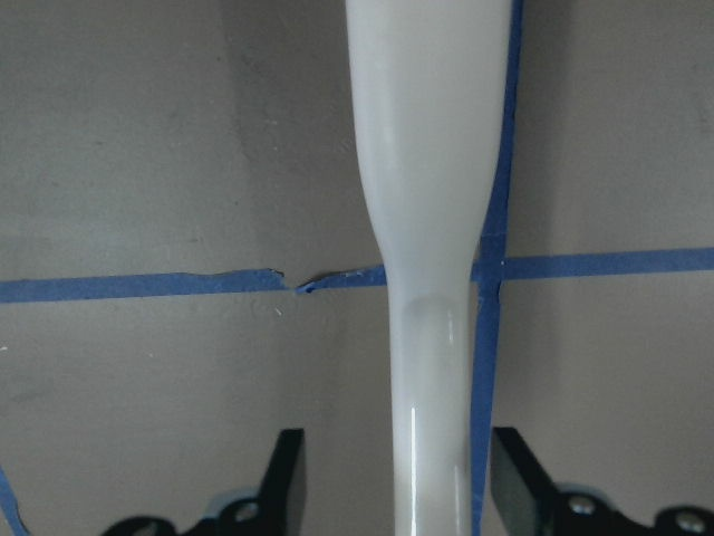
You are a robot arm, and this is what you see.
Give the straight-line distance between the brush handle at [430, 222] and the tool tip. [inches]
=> 2.9 in
